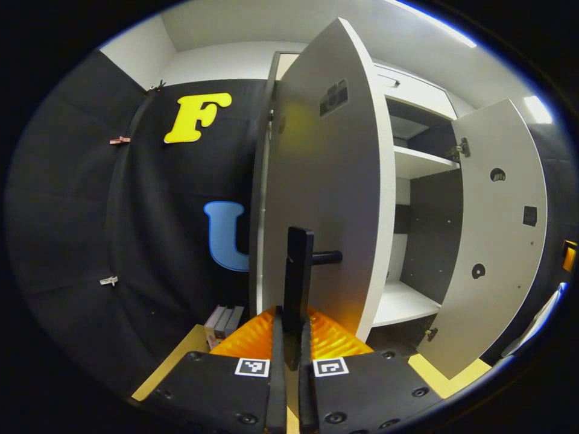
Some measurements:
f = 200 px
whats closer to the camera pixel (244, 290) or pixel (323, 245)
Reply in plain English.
That's pixel (323, 245).
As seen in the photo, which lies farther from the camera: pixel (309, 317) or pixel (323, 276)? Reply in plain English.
Pixel (323, 276) is further.
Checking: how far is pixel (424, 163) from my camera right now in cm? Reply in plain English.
It's roughly 37.1 centimeters from the lens.
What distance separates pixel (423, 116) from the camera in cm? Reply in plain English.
Close to 35.1 centimeters.
